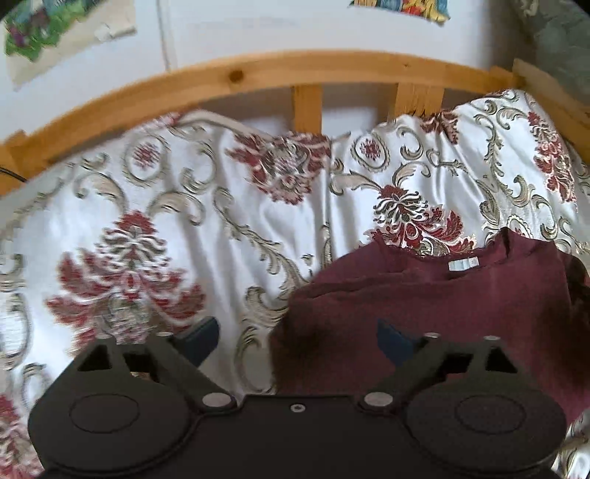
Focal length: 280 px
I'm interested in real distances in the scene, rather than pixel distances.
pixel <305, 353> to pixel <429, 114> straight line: 0.492 metres
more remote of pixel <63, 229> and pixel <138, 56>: Pixel <138, 56>
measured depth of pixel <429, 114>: 0.449 metres
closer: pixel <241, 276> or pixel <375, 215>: Pixel <241, 276>
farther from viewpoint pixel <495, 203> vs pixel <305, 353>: Pixel <495, 203>
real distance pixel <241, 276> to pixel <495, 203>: 0.363 metres
